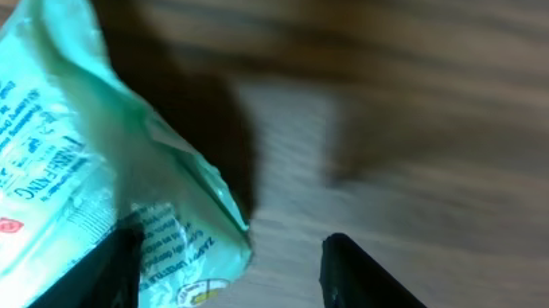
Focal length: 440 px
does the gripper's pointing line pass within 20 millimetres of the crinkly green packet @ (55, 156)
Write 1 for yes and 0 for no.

0

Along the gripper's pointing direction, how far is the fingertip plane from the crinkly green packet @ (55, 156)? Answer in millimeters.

6 millimetres

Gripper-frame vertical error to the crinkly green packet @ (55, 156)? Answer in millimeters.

up: 21 millimetres

